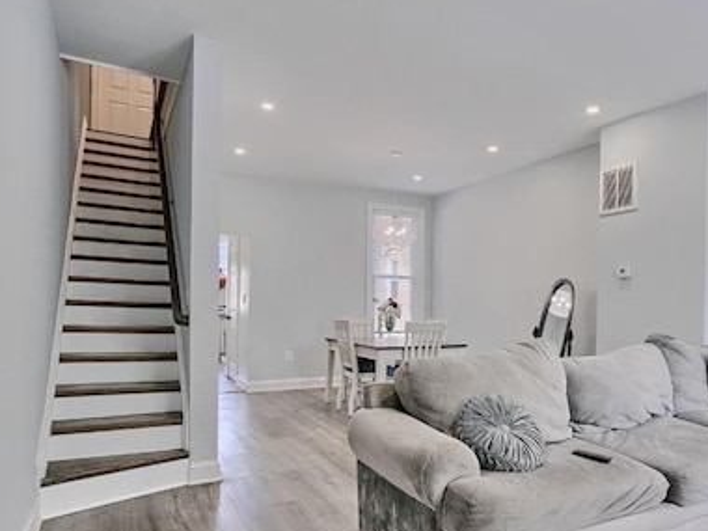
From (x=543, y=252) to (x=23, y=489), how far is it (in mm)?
4973

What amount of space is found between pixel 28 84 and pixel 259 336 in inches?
176

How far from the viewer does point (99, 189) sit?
5.90 metres

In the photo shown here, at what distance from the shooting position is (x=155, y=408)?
12.2 feet

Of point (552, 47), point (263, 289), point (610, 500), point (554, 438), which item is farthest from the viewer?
point (263, 289)

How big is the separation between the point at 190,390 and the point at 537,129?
3.69 metres

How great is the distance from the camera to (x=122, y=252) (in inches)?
209

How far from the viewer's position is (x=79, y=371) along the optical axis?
385 cm

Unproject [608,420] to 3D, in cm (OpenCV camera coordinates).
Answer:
(131, 79, 246)

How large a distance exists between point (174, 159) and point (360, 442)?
3298 millimetres

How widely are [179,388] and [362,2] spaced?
2.68 metres

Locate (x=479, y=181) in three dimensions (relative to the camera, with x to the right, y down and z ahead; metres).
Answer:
(1.71, -1.11, 6.95)

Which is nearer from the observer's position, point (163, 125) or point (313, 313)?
point (163, 125)

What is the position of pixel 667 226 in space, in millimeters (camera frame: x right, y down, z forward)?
(2487, -321, 3845)

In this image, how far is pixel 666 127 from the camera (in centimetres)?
396

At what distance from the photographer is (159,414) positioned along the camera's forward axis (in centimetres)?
370

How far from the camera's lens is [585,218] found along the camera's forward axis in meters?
5.17

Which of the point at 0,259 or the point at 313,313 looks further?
the point at 313,313

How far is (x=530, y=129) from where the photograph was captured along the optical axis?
15.9ft

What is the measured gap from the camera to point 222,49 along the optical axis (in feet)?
12.3

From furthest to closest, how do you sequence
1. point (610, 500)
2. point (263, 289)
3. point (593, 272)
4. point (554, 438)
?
point (263, 289) > point (593, 272) > point (554, 438) > point (610, 500)

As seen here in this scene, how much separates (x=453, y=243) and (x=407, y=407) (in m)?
5.43

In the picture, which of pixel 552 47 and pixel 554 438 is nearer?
pixel 554 438
